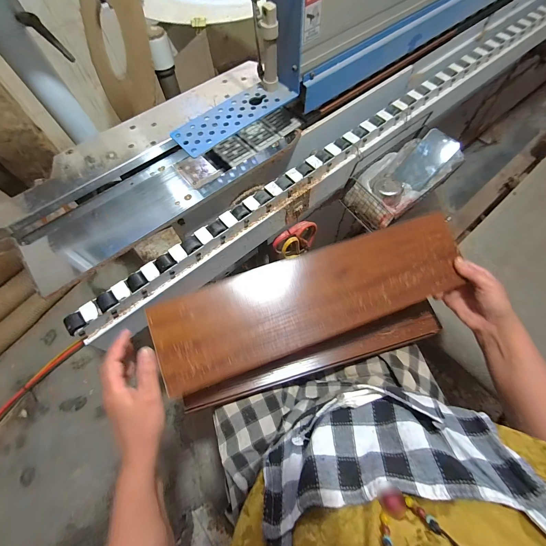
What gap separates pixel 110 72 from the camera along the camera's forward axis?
3.343 feet

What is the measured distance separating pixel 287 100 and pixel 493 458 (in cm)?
55.8

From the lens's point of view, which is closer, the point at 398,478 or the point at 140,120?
the point at 398,478

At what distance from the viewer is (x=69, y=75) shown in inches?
63.70

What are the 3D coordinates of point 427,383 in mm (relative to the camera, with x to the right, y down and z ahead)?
(292, 209, 518)

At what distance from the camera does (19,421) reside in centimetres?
115.7

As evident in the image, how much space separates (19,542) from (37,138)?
186.3 cm

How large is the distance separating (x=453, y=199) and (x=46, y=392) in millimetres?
2374

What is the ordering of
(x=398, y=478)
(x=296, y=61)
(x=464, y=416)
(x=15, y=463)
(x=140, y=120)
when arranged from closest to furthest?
1. (x=398, y=478)
2. (x=464, y=416)
3. (x=296, y=61)
4. (x=140, y=120)
5. (x=15, y=463)

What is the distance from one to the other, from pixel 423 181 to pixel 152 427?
28.87 inches

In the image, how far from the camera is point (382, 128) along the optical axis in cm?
56.9

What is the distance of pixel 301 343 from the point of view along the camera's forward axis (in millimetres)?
375

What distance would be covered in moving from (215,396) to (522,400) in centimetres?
44.6

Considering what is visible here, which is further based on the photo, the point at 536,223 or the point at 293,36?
the point at 536,223

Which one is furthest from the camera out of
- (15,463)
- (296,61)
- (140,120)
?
(15,463)

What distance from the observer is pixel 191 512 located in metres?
1.020

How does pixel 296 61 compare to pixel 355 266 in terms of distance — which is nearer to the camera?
pixel 355 266

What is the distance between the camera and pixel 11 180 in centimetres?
178.7

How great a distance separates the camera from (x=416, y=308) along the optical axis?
1.668ft

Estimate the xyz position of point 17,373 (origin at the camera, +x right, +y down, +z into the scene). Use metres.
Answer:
(-1.204, 0.474, 1.294)

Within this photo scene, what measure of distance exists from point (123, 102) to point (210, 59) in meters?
1.511

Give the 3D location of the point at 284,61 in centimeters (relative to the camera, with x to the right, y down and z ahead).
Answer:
(2.0, -36.4, 47.2)

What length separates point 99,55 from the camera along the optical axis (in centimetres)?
104.4
